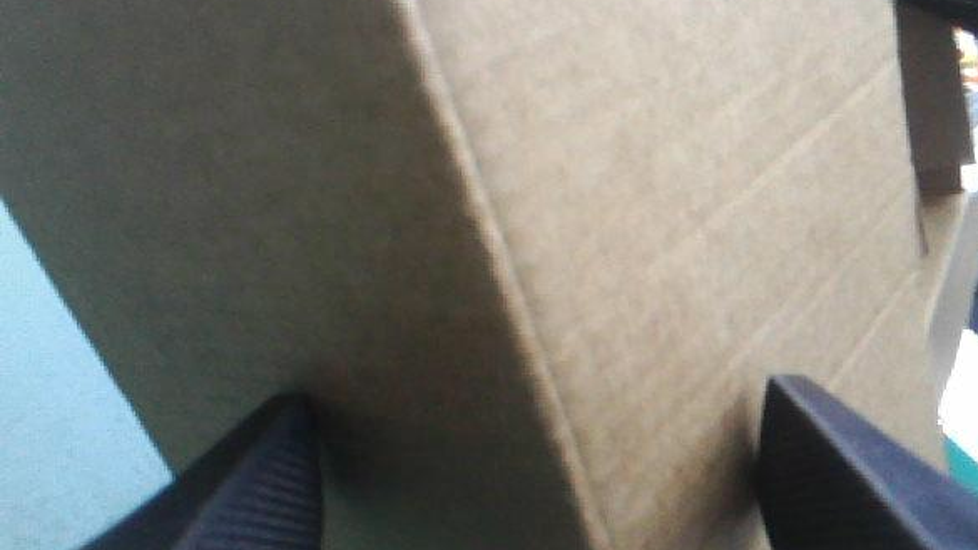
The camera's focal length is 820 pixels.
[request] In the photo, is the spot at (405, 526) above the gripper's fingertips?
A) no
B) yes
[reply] A
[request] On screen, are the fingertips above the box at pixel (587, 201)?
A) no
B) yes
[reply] A
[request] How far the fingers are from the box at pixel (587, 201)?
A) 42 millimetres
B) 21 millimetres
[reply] A
